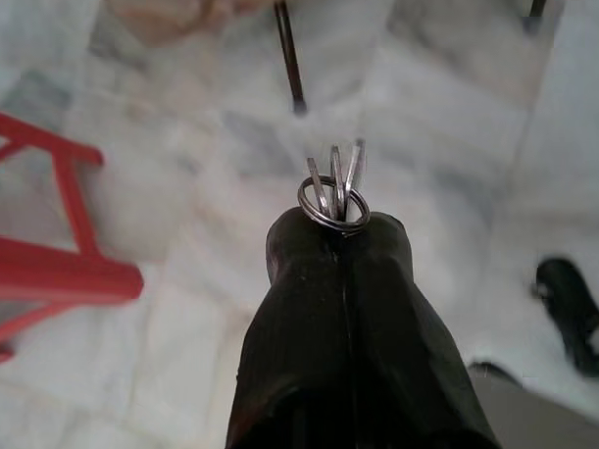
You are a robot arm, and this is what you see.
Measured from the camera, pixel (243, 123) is 80.6 cm away.
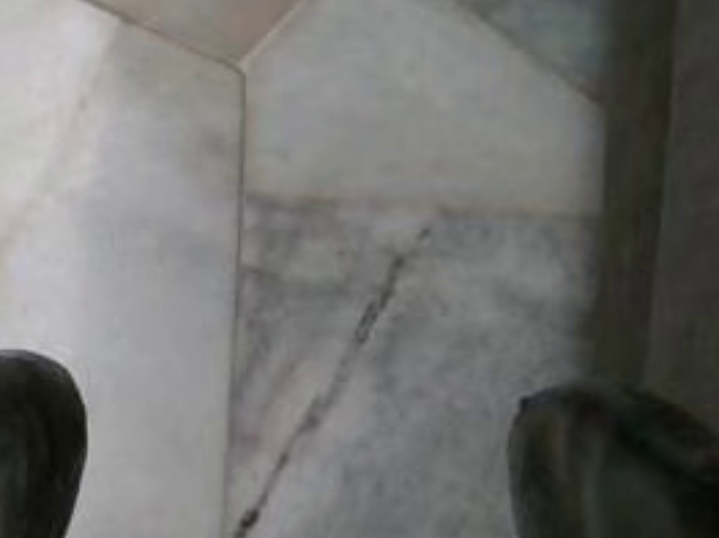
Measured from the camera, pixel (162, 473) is 65.9 cm away.
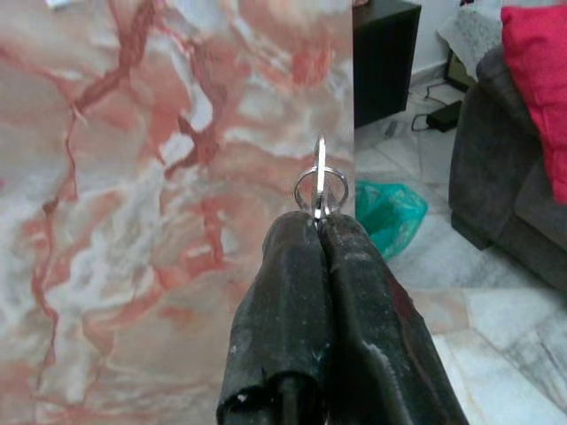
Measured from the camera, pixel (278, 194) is 37.3 cm away.
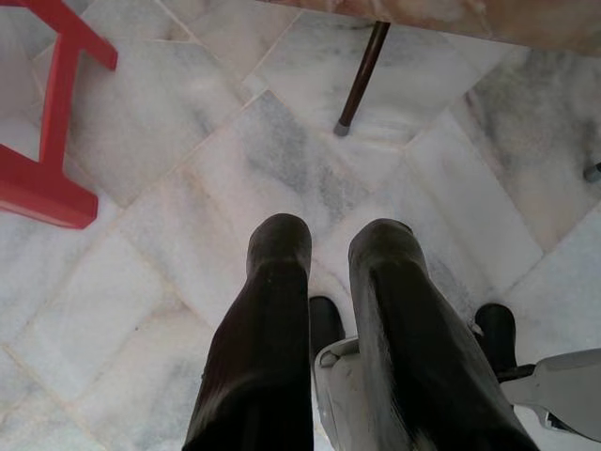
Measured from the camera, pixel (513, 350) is 60.7 cm away.
